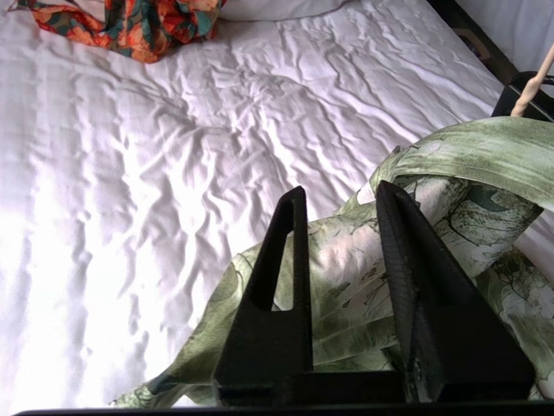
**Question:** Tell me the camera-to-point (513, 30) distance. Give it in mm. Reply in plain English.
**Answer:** 1309 mm, roughly.

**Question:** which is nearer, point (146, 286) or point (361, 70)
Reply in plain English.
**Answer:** Point (146, 286), by the look of it.

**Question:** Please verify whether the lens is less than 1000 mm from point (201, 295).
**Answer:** yep

